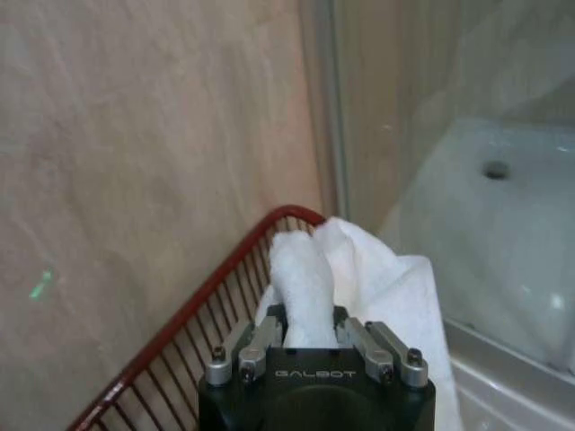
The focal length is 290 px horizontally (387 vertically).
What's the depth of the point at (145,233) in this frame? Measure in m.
Estimated at 0.327 m.
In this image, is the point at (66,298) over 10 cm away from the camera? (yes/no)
yes
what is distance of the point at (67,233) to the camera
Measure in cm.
Close to 27.4 cm.
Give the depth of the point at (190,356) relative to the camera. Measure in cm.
Maybe 40.2 cm.
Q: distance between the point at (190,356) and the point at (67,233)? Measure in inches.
That's roughly 7.7 in.
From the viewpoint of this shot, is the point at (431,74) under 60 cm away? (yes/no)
yes
